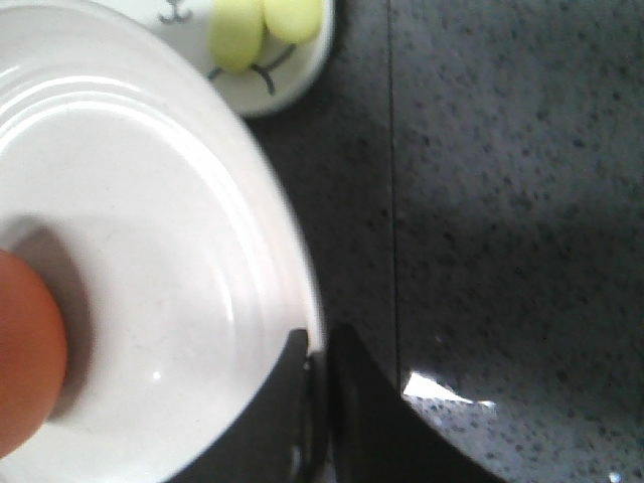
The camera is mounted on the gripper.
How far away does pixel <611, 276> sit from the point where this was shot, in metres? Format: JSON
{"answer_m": 0.158}
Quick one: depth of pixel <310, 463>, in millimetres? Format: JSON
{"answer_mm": 85}
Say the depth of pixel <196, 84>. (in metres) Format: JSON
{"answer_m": 0.128}
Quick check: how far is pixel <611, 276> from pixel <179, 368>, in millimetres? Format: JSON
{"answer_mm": 138}
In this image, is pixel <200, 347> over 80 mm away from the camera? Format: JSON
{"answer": true}
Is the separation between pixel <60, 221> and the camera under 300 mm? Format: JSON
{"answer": true}
